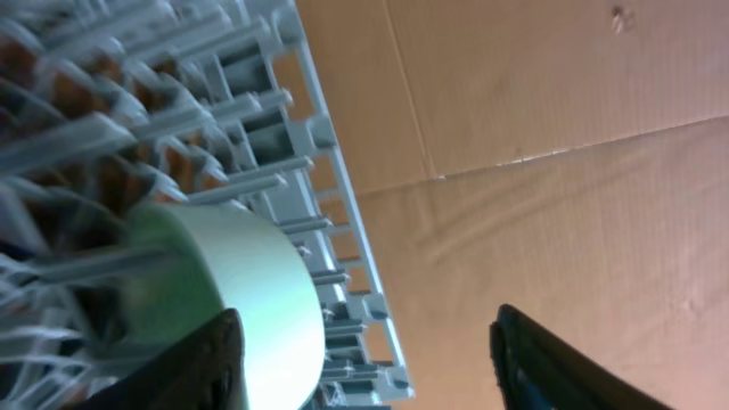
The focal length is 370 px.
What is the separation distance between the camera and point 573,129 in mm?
368

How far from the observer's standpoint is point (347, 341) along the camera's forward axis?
40.0 centimetres

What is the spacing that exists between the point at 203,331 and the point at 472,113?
359 millimetres

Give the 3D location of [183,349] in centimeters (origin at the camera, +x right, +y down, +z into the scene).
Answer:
(-3.5, 2.9, 7.3)

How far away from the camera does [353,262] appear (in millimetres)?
389

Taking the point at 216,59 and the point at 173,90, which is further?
the point at 216,59

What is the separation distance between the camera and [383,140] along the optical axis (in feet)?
1.363

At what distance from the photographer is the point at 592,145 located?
0.370 metres

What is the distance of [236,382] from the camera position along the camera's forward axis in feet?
0.311

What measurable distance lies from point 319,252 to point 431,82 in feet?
0.683

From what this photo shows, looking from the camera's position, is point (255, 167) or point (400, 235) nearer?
point (255, 167)

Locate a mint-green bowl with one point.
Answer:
(234, 284)

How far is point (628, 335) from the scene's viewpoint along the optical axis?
439mm

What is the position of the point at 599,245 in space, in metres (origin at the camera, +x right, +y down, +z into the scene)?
(0.265, 0.047, 0.407)

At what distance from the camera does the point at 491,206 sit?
1.370 feet

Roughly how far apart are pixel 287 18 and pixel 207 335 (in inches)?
11.71

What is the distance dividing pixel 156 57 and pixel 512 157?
0.338m

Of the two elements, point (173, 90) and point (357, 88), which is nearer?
point (173, 90)
